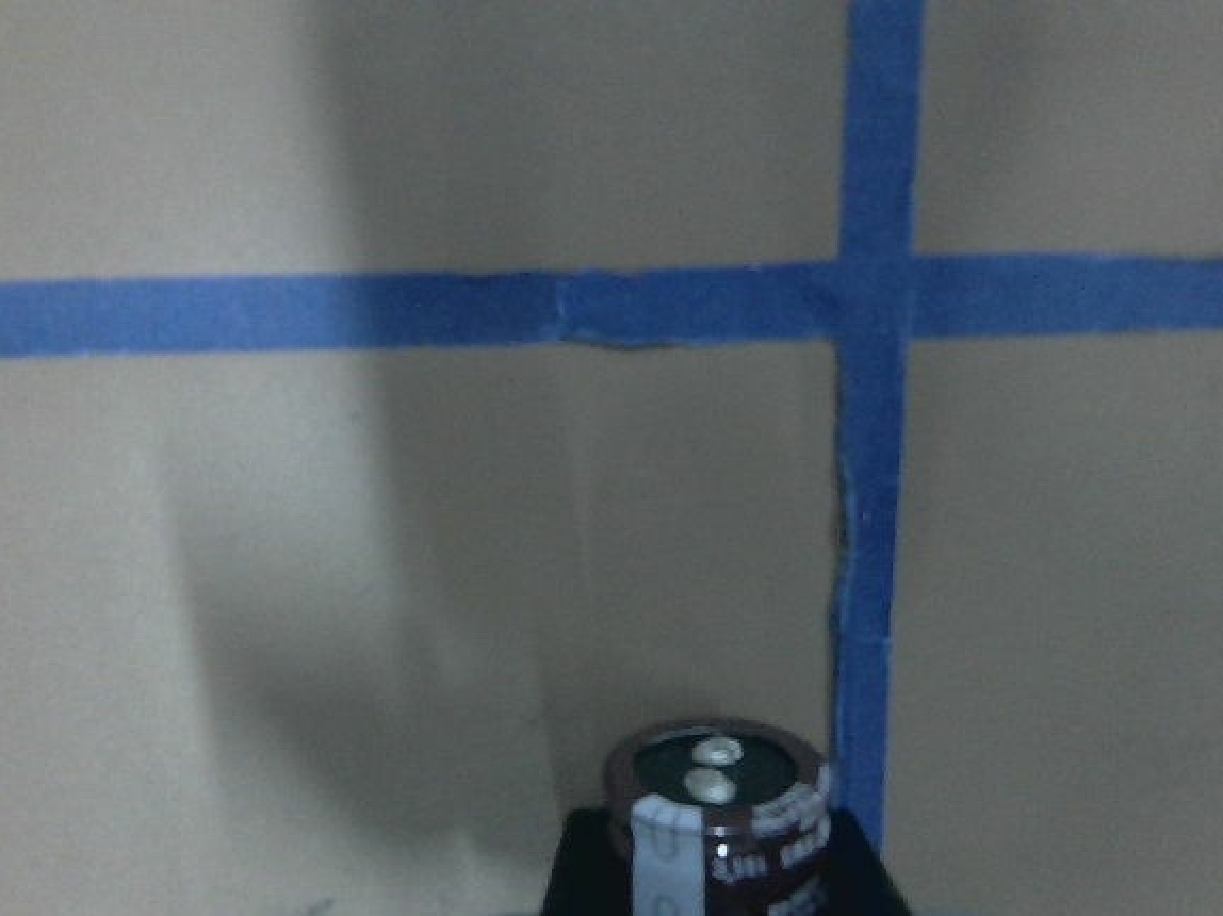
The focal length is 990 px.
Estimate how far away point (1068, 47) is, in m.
0.130
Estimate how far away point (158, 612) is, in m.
0.146
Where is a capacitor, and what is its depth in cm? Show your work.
Pixel: (716, 799)
Edges: (629, 870), (823, 870)
Span in the image = 823 - 629 = 194 px
True span ≈ 2.6 cm
Distance from the camera = focal length · true span / span in the image = 990 · 2.6 / 194 = 13.3 cm
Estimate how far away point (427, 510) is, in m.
0.144
